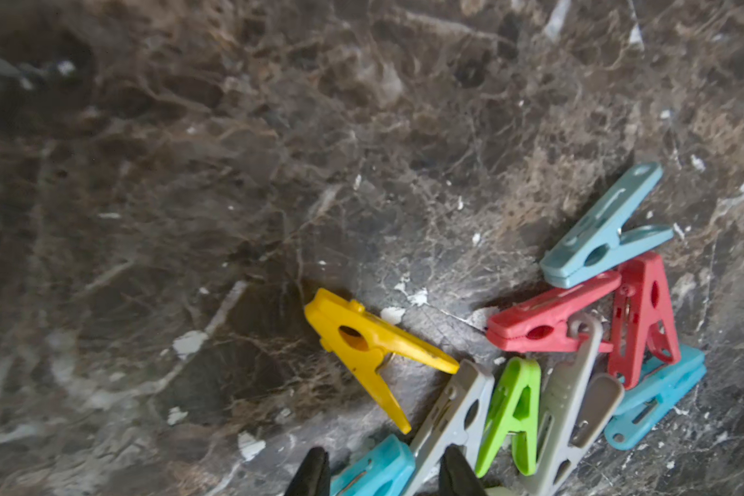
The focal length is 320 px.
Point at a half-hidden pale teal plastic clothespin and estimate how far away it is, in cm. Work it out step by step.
Pixel: (668, 381)
Edges: (606, 438), (695, 348)
Apparent span = sqrt((695 - 606)**2 + (438 - 348)**2) = 127 px
Real span ~ 5.7 cm
Depth = focal length * real span / apparent span = 320 * 5.7 / 127 = 14.4 cm
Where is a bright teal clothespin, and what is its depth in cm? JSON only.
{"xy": [370, 484], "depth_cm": 11.3}
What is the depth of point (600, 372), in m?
0.149
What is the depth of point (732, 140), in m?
0.139
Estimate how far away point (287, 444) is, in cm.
11.3
